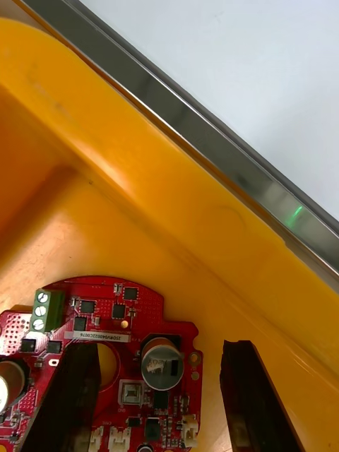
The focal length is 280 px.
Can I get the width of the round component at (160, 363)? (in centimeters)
around 1.6 cm
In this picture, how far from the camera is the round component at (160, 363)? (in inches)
around 4.0 in
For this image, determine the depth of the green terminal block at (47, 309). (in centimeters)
around 10.8 cm
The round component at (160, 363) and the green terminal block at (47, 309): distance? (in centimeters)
around 4.8 cm
